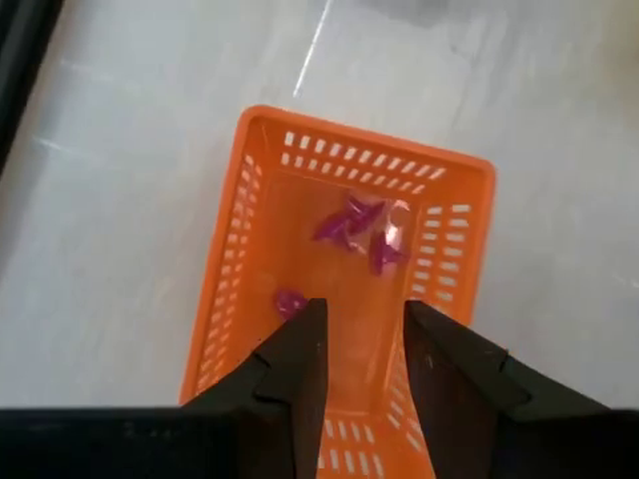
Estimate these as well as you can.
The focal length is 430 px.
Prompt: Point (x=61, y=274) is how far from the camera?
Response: 8.8 inches

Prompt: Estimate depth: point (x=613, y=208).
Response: 10.0 inches

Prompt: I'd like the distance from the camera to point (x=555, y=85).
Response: 9.9 inches

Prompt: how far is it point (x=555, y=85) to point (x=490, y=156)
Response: 2.3 inches

